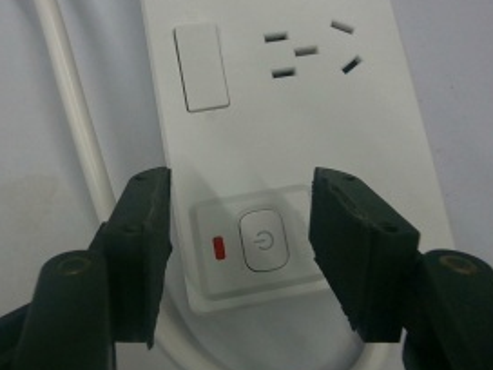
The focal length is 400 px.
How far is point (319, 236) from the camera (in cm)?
9.1
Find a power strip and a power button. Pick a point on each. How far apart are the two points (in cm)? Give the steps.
Power strip: pixel (285, 93), depth ~ 12.7 cm
Power button: pixel (261, 225), depth ~ 11.8 cm
Gap across the image ~ 4.2 cm
Depth gap = 12.7 - 11.8 = 0.9 cm
Distance = sqrt(gap across the image**2 + depth gap**2) = sqrt(4.2**2 + 0.9**2) = 4.3 cm
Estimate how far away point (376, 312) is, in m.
0.071
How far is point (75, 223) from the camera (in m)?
0.142
